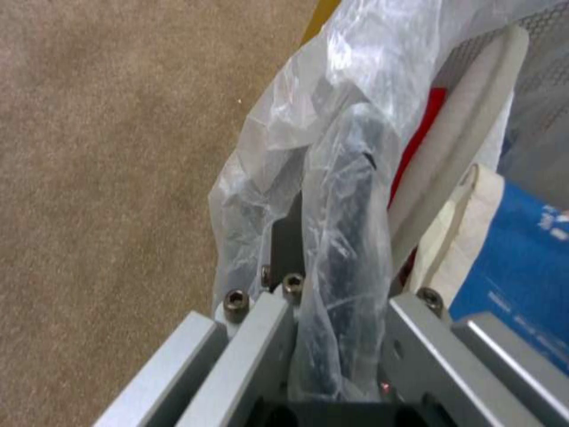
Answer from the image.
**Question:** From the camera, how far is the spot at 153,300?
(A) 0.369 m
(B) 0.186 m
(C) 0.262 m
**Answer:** (A) 0.369 m

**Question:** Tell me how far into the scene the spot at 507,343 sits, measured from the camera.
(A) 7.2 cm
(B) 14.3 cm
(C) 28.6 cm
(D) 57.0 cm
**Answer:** (A) 7.2 cm

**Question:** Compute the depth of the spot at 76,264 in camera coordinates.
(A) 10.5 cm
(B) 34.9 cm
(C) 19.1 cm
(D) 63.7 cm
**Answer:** (B) 34.9 cm

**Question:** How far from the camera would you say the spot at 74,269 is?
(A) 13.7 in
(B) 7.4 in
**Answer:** (A) 13.7 in

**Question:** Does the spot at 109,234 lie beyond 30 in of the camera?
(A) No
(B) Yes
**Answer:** (A) No

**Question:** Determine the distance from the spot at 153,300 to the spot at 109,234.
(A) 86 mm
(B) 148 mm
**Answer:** (A) 86 mm

